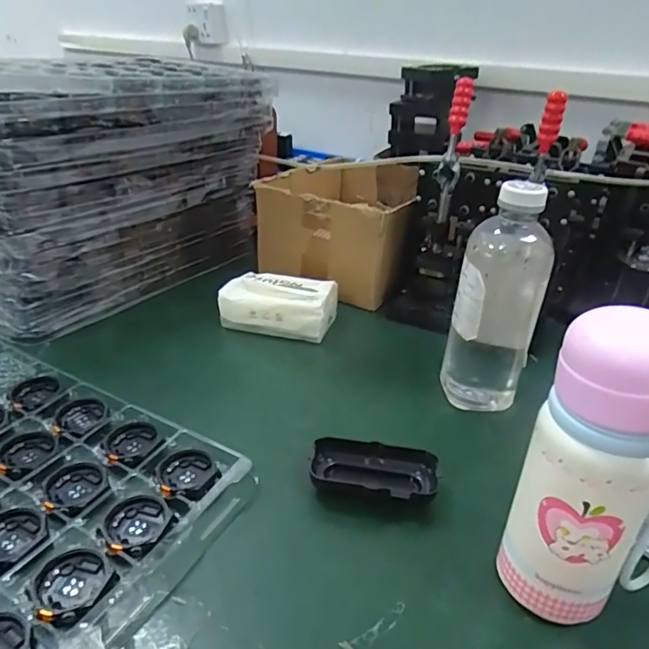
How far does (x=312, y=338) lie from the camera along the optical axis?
2.146 feet

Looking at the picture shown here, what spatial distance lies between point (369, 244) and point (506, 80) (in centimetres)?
50.7

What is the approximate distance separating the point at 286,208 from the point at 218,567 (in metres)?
0.496

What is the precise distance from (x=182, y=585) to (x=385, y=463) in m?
0.194

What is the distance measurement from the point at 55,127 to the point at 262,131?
337 millimetres

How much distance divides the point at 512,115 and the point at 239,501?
904 millimetres

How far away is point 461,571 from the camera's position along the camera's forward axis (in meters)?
0.382

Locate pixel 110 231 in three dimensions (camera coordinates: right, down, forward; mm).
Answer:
(-281, -122, 668)

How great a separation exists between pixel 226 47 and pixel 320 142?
338 millimetres

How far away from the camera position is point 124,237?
69.1 centimetres

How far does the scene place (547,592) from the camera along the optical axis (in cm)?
33.7

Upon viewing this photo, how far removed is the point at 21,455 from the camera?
45.5 cm

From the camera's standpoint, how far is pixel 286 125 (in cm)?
121.5

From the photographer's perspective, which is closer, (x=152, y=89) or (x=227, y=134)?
(x=152, y=89)

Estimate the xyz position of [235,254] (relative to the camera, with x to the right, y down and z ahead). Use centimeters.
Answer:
(-15.6, -12.3, 89.4)

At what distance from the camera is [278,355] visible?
2.092 feet

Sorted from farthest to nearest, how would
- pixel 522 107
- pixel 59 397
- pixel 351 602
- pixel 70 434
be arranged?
1. pixel 522 107
2. pixel 59 397
3. pixel 70 434
4. pixel 351 602

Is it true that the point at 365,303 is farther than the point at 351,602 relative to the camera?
Yes

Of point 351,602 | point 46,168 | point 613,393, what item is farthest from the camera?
point 46,168

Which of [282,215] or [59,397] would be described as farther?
[282,215]

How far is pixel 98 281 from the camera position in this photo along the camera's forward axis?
0.673 metres

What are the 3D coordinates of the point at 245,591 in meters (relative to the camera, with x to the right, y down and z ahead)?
(-0.056, 0.189, 0.361)

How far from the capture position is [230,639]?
1.089 feet
